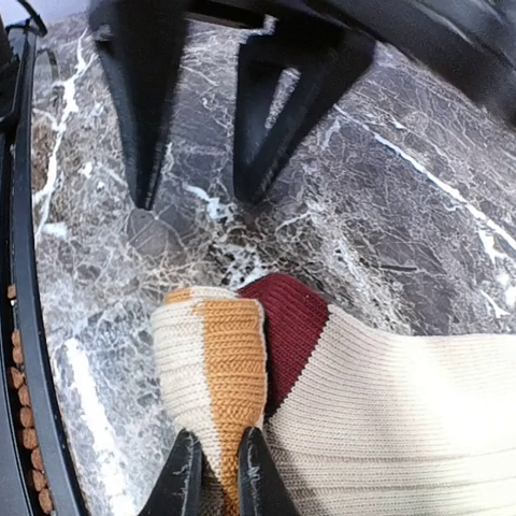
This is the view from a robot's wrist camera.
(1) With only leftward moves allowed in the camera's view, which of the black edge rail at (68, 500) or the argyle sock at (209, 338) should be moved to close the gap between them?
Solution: the argyle sock
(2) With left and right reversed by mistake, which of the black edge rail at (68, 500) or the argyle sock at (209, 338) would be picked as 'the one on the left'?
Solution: the argyle sock
